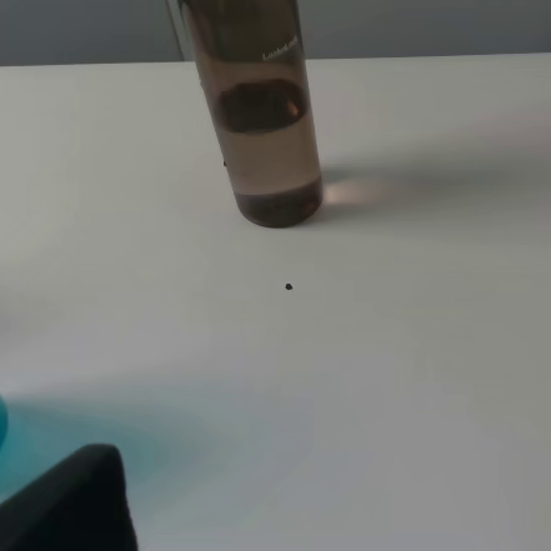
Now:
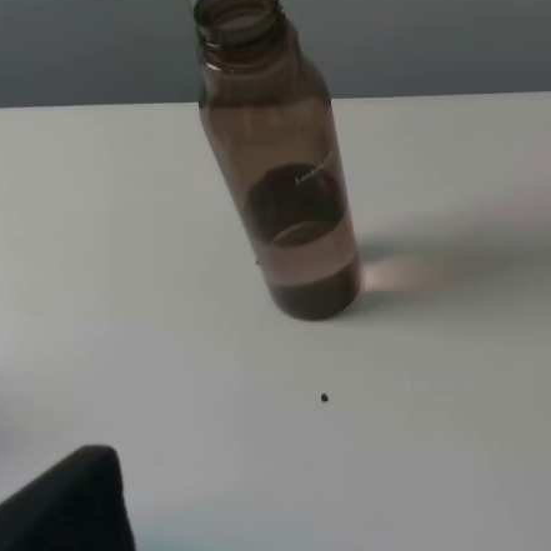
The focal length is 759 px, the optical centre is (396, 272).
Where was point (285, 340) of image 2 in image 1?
[251, 244]
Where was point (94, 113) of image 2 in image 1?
[73, 70]
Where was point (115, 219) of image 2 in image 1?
[90, 152]
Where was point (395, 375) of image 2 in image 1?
[355, 269]
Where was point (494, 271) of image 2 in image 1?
[447, 188]
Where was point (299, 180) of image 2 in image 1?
[266, 57]
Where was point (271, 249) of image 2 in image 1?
[237, 140]
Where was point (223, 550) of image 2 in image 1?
[189, 410]
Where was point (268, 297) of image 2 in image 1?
[236, 208]
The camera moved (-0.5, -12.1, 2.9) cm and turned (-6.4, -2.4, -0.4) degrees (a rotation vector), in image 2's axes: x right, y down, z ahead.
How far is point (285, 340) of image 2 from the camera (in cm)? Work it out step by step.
Same point in image 1: (251, 244)
Lens distortion: small
Corrected for the turn = (251, 244) rotated by (6.4, 2.4, 0.4) degrees = (283, 158)
Shift in y = 158 − 340 = -182 px
Pixels from centre = 158 − 272 = -114 px
Depth = (focal length × move down − pixels from centre × move ahead) / shift = (759 × (-12.1) − (-114) × 2.9) / (-182) = (-9183.9 − (-330.6)) / (-182) = -8853.3 / (-182) = 48.6 cm
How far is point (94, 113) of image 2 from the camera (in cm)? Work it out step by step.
Same point in image 1: (73, 70)
Lens distortion: small
Corrected for the turn = (73, 70) rotated by (6.4, 2.4, 0.4) degrees = (101, -22)
Shift in y = -22 − 113 = -135 px
Pixels from centre = -22 − 272 = -294 px
Depth = (focal length × move down − pixels from centre × move ahead) / shift = (759 × (-12.1) − (-294) × 2.9) / (-135) = (-9183.9 − (-852.6)) / (-135) = -8331.3 / (-135) = 61.7 cm
